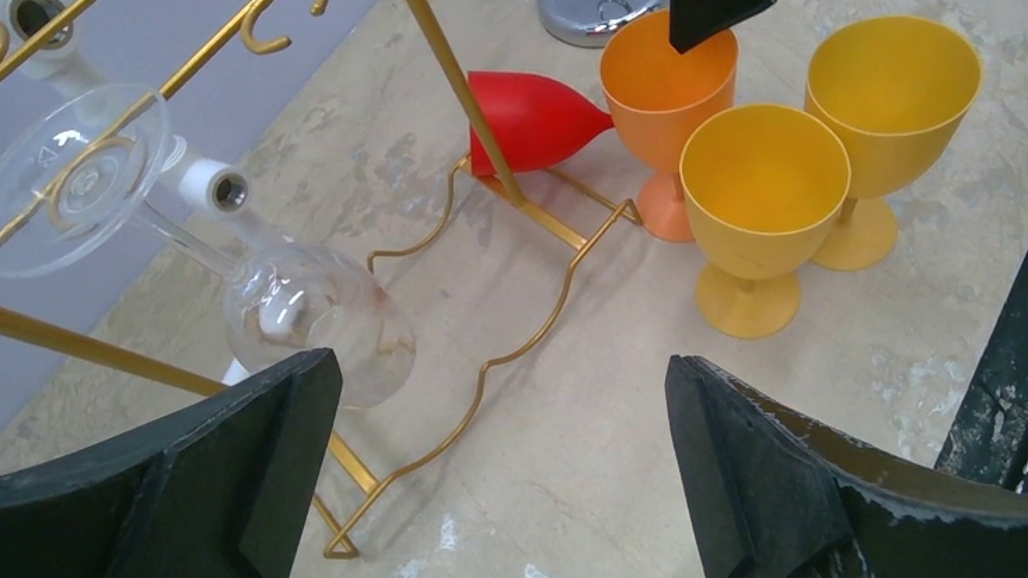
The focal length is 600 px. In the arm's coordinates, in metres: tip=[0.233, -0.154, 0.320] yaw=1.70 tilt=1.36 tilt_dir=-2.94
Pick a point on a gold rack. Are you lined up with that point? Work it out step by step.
Gold rack: pixel (53, 336)
Going straight down, the gripper lands at: (648, 515)
Gap right in the image ≈ -0.209 m
Gap up in the image ≈ 0.044 m
Image right, in the arm's axes = (cos(yaw), sin(yaw)) = (cos(1.70), sin(1.70)) = (-0.129, 0.992)
Image up, in the arm's axes = (-sin(yaw), cos(yaw)) = (-0.992, -0.129)
Move = gap right · image right + gap up · image up = -0.209 · (-0.129, 0.992) + 0.044 · (-0.992, -0.129) = (-0.017, -0.213) m
New position = tip + move = (0.233, -0.154) + (-0.017, -0.213) = (0.216, -0.367) m
Distance to move = √((-0.017)² + (-0.213)²) = 0.214 m
Lined up (within 0.02 m)? 0.214 ≥ 0.02, so no
